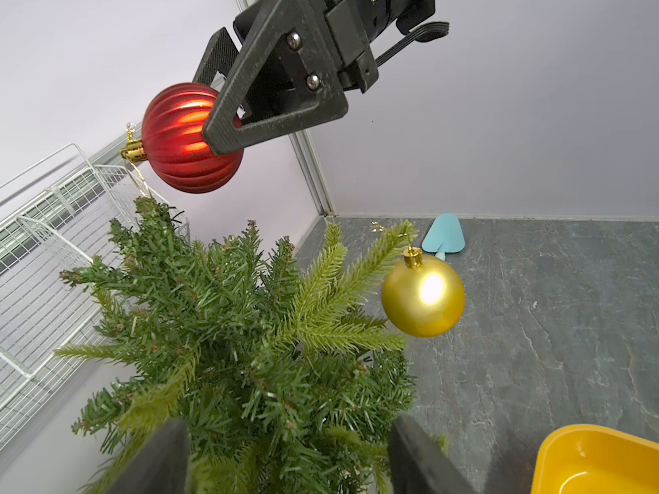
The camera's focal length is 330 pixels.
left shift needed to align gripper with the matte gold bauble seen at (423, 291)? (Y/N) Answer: N
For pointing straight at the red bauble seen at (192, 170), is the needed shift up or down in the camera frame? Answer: up
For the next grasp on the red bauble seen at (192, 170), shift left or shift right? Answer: left
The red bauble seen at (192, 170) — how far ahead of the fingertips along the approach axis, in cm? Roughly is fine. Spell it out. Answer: eleven centimetres
